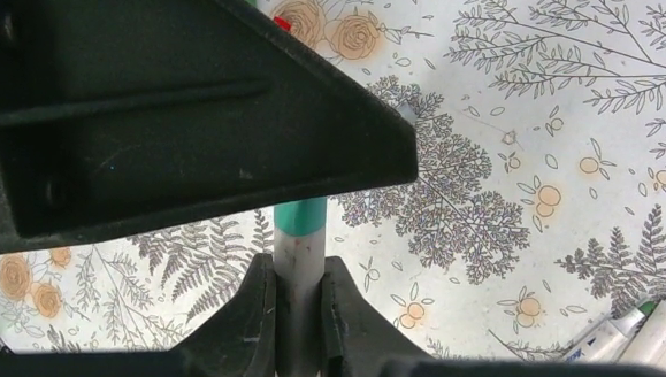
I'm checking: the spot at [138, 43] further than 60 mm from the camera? Yes.
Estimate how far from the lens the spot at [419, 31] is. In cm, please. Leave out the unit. 28.9
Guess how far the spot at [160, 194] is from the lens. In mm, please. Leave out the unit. 99
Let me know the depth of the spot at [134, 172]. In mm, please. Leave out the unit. 97
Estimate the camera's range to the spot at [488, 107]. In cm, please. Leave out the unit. 27.7
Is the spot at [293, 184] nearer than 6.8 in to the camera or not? Yes.
